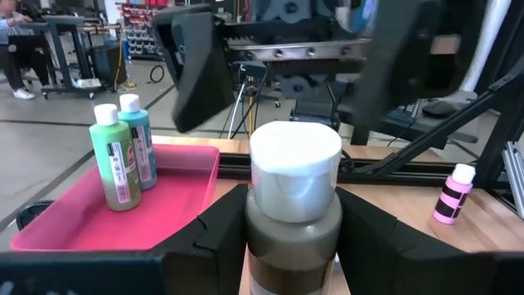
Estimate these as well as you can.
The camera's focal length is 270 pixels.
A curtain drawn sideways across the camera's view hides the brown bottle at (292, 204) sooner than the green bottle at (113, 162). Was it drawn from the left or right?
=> right
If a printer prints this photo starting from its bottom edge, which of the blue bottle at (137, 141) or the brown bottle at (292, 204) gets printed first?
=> the brown bottle
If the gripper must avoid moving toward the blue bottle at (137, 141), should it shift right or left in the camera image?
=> right
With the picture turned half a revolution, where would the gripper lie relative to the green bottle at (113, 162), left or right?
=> left
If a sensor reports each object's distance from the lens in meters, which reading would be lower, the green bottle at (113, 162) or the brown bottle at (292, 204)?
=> the brown bottle
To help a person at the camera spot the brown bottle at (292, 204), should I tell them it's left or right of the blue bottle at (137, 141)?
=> right
